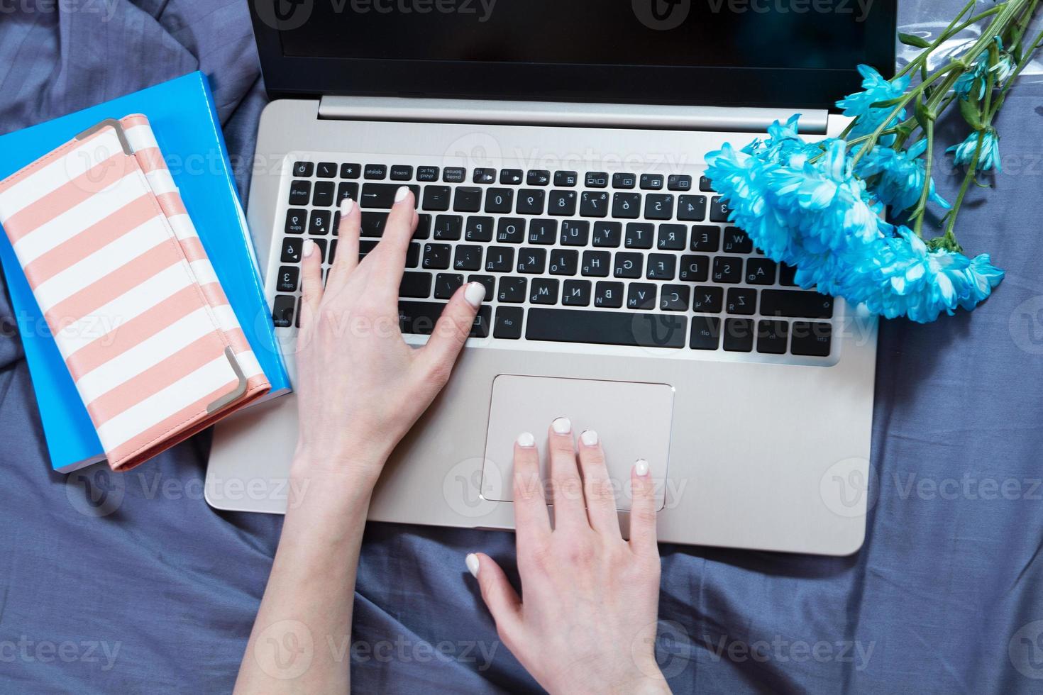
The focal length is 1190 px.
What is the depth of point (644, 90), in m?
0.723
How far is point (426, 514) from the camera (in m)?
0.705
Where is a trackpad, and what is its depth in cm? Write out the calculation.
Location: (586, 410)
Opposite edges: (490, 426), (670, 426)
Span in pixels = 670 - 490 = 180 px
True span ≈ 10.6 cm
Distance = focal length · true span / span in pixels = 1190 · 10.6 / 180 = 70.1 cm
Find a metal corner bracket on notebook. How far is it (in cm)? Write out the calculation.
Location: (238, 390)
Opposite edges: (216, 412), (235, 353)
Span in pixels = √((235 - 216)² + (412 - 353)²) = 62 px
True span ≈ 3.5 cm
Distance = focal length · true span / span in pixels = 1190 · 3.5 / 62 = 67.2 cm
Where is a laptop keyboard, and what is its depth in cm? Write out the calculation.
Location: (565, 257)
Opposite edges: (285, 210), (831, 302)
Span in pixels = √((831 - 285)² + (302 - 210)²) = 554 px
True span ≈ 33.1 cm
Distance = focal length · true span / span in pixels = 1190 · 33.1 / 554 = 71.1 cm
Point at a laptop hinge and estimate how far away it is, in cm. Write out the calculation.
Location: (565, 113)
Opposite edges: (319, 108), (824, 121)
Span in pixels = √((824 - 319)² + (121 - 108)²) = 505 px
True span ≈ 31.2 cm
Distance = focal length · true span / span in pixels = 1190 · 31.2 / 505 = 73.5 cm
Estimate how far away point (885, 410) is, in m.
0.712
